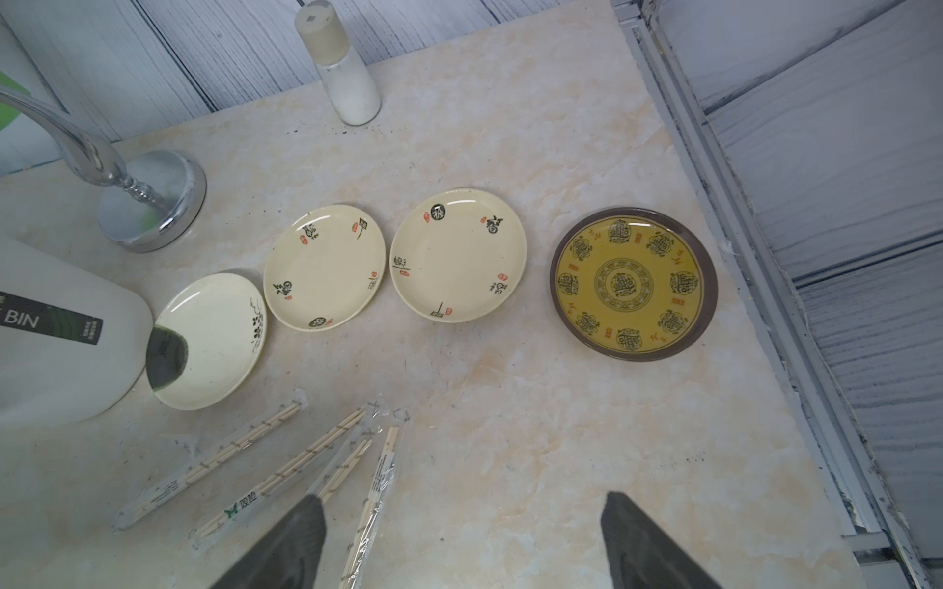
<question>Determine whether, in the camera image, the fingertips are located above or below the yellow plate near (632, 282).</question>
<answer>below</answer>
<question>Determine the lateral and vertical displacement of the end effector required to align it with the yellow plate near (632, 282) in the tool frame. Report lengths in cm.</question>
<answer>right 16.0 cm / down 3.1 cm</answer>
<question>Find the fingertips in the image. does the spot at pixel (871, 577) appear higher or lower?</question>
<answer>lower</answer>
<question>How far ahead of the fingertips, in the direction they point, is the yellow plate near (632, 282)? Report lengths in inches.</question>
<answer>about 9.4 in</answer>
